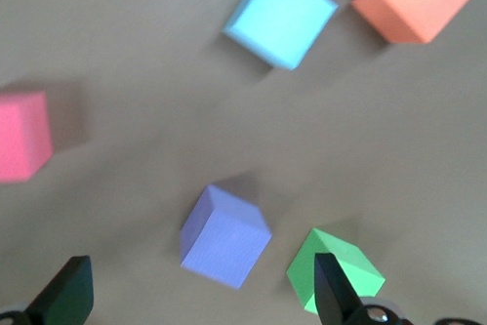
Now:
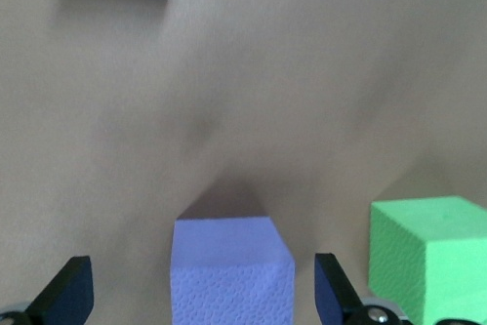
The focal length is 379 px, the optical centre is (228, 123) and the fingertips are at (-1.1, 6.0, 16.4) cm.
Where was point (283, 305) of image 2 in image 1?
[255, 253]
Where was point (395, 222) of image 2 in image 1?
[323, 243]
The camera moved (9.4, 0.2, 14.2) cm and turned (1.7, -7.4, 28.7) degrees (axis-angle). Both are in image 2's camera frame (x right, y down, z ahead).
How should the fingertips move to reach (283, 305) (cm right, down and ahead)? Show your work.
Same point in image 1: (255, 253)
Lens distortion: small
Corrected for the turn = (255, 253) rotated by (-1.7, 7.4, -28.7) degrees = (368, 227)
Parallax in x = 368 - 283 = 85 px
Pixels from centre = 368 - 228 = 140 px
Depth = (focal length × move right - pixels from centre × move ahead) / parallax = (379 × 9.4 - 140 × 14.2) / 85 = (3562.6 - 1988) / 85 = 1574.6 / 85 = 18.5 cm
Right of the camera = (x - centre x) × depth / focal length = (283 - 228) × 18.5 / 379 = 2.7 cm
Down from the camera = (y - centre y) × depth / focal length = (305 - 123) × 18.5 / 379 = 8.9 cm
Offset = (right, down, depth) - fingertips = (2.7, 8.9, 18.5) - (-1.1, 6.0, 16.4) = (3.8, 2.9, 2.1) cm
If I closed now, would that point be between the fingertips? no
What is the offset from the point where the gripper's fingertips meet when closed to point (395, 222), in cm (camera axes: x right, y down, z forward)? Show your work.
Same point in image 1: (323, 243)
Lens distortion: small
Corrected for the turn = (323, 243) rotated by (-1.7, 7.4, -28.7) degrees = (429, 185)
Parallax in y = 185 - 222 = -37 px
Pixels from centre = 185 - 123 = 62 px
Depth = (focal length × move down - pixels from centre × move ahead) / parallax = (379 × 0.2 - 62 × 14.2) / (-37) = (75.8 - 880.4) / (-37) = -804.6 / (-37) = 21.7 cm
Right of the camera = (x - centre x) × depth / focal length = (395 - 228) × 21.7 / 379 = 9.6 cm
Down from the camera = (y - centre y) × depth / focal length = (222 - 123) × 21.7 / 379 = 5.7 cm
Offset = (right, down, depth) - fingertips = (9.6, 5.7, 21.7) - (-1.1, 6.0, 16.4) = (10.7, -0.3, 5.3) cm
If I closed now, would that point be between the fingertips? no
